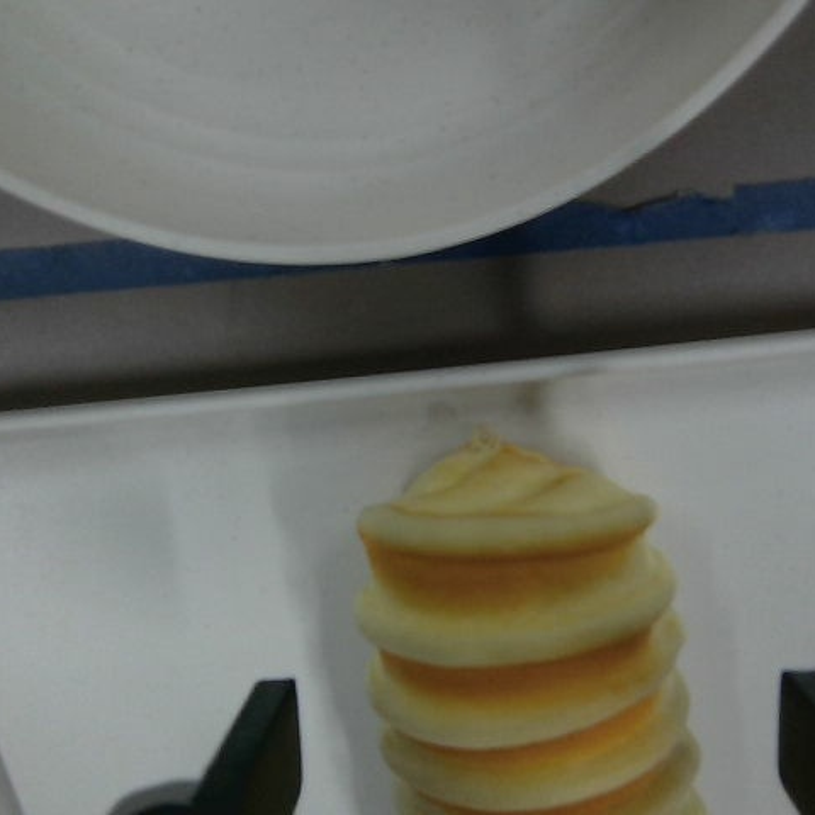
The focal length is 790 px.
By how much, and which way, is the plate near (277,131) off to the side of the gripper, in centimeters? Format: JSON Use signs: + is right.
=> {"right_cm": -4.8}
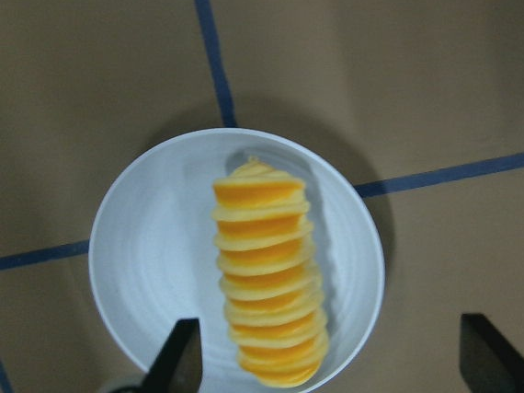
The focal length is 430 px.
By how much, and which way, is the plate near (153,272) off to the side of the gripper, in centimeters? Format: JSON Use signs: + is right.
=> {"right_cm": -11.6}
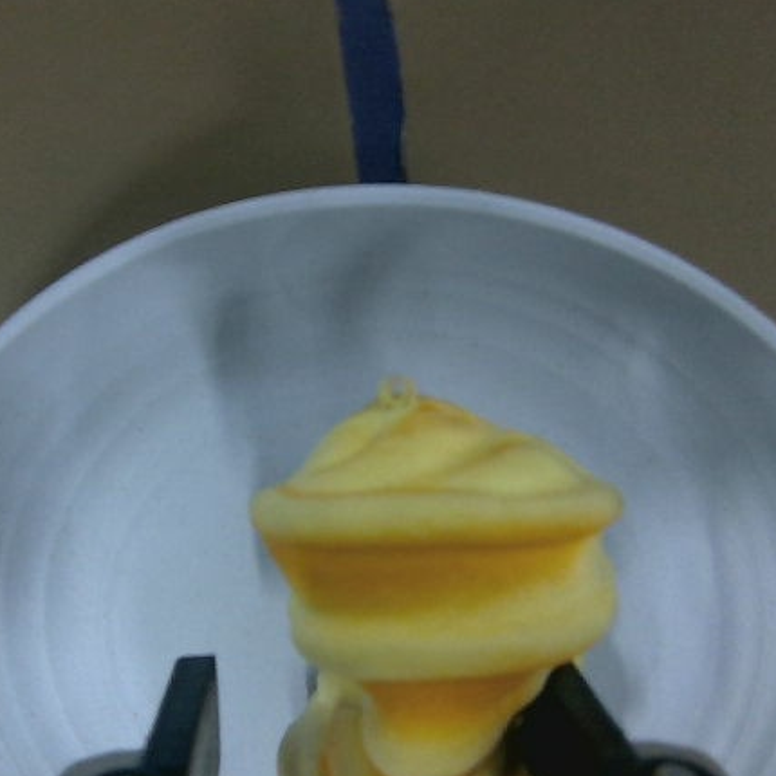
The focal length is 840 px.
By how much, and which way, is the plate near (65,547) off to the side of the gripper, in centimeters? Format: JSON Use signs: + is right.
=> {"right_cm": -6.3}
